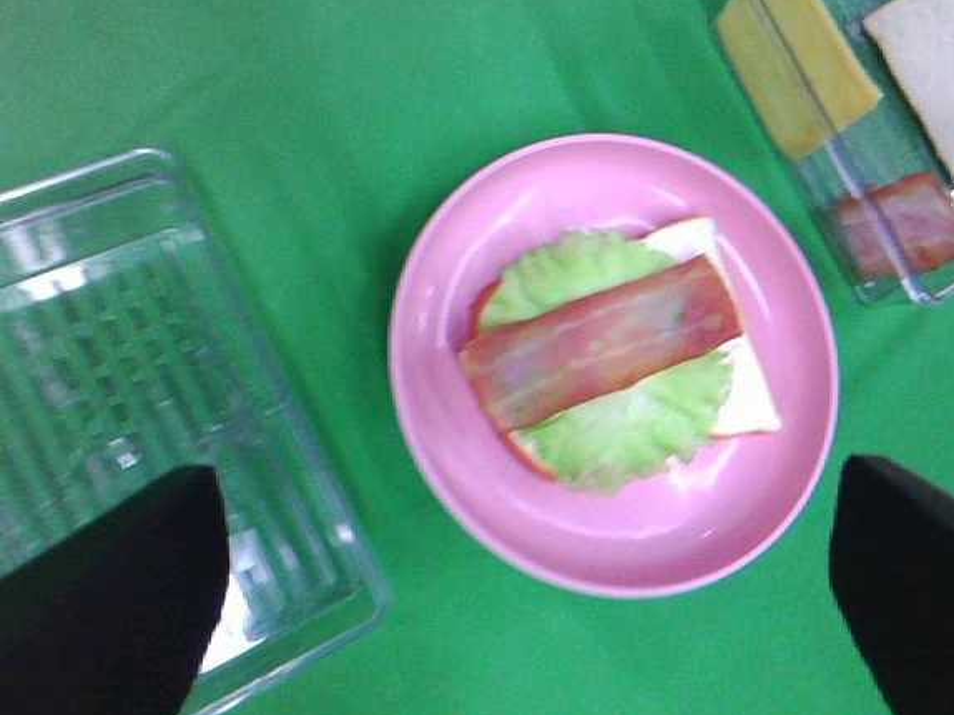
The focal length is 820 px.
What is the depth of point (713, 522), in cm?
38.0
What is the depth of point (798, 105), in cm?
40.7
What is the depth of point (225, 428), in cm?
34.3
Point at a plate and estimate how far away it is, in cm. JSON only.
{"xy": [677, 529], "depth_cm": 37.8}
